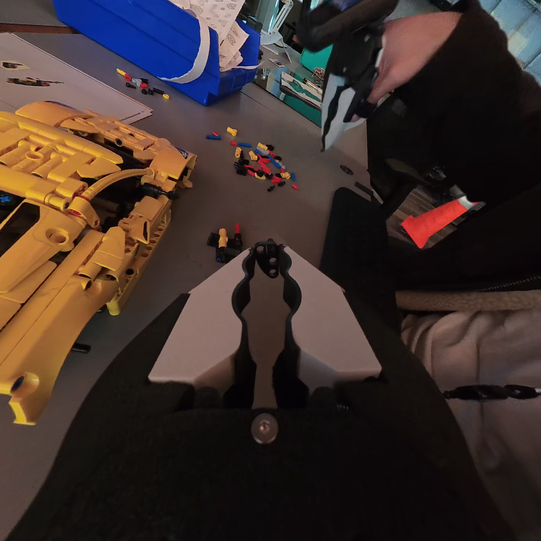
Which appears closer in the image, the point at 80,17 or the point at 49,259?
the point at 49,259

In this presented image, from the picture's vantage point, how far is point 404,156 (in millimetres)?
862

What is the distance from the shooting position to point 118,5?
332mm

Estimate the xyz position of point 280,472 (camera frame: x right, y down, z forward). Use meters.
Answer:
(0.002, 0.039, 0.043)

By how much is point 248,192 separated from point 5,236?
0.792 ft

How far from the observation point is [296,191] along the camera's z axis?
1.177 feet

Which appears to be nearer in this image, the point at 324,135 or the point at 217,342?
the point at 217,342

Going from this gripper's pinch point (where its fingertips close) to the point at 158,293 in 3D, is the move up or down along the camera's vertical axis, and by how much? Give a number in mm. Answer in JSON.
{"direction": "down", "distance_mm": 33}

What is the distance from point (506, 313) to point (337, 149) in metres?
0.476

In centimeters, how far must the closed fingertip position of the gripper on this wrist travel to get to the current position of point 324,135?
34.1

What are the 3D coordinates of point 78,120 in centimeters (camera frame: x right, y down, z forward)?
(-16.2, -12.7, 19.1)

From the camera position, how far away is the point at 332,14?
0.248 meters

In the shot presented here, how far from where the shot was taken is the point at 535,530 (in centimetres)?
15.3

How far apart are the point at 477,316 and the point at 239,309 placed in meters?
0.307

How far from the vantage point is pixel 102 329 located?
15.0 cm

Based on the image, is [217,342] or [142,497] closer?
[142,497]

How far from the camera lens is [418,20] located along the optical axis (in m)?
0.292

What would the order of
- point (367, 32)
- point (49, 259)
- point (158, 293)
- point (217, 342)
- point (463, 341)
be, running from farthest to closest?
point (367, 32)
point (463, 341)
point (158, 293)
point (49, 259)
point (217, 342)

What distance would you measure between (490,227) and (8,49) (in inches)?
24.27

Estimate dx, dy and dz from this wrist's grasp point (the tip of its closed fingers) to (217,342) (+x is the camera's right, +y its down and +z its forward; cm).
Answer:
(-1.7, 3.8, -7.9)

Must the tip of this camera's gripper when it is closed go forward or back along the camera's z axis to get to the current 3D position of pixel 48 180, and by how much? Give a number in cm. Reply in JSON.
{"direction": "back", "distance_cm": 3.1}

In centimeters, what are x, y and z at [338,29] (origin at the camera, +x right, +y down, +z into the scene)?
(7.6, -27.0, 25.4)

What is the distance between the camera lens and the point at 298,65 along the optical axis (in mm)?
1055

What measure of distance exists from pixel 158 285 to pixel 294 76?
102.0cm

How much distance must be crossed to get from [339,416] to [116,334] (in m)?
0.155

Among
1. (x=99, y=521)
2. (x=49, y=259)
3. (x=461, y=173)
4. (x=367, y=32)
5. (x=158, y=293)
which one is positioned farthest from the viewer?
(x=461, y=173)

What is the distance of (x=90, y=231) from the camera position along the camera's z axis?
5.30 inches
